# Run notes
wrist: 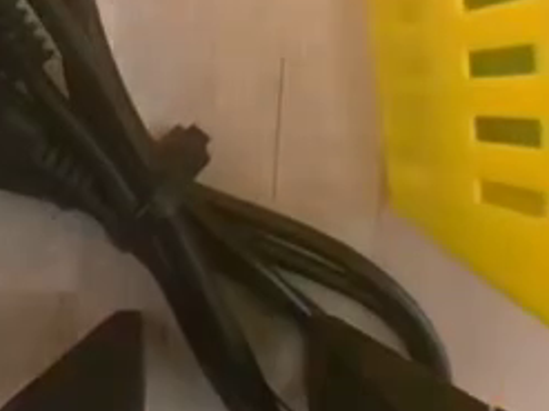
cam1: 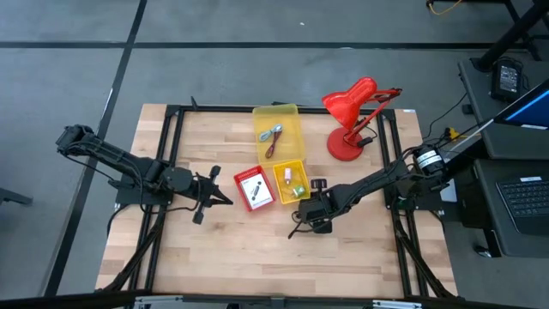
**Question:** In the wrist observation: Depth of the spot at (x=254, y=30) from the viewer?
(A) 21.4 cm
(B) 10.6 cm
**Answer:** (B) 10.6 cm

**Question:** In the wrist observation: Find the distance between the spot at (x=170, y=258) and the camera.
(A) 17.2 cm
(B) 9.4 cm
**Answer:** (B) 9.4 cm

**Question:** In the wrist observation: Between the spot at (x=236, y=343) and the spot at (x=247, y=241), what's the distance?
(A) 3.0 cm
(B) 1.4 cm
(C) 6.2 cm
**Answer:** (B) 1.4 cm

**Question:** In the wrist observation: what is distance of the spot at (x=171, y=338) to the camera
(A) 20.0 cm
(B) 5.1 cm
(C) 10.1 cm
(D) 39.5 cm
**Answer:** (C) 10.1 cm

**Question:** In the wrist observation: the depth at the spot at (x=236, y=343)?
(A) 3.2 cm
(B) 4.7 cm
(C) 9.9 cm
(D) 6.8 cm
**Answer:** (C) 9.9 cm

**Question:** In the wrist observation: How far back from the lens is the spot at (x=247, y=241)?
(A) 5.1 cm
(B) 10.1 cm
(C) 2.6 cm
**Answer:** (B) 10.1 cm

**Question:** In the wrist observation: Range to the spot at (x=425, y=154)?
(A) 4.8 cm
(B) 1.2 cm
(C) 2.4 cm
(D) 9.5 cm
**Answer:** (D) 9.5 cm

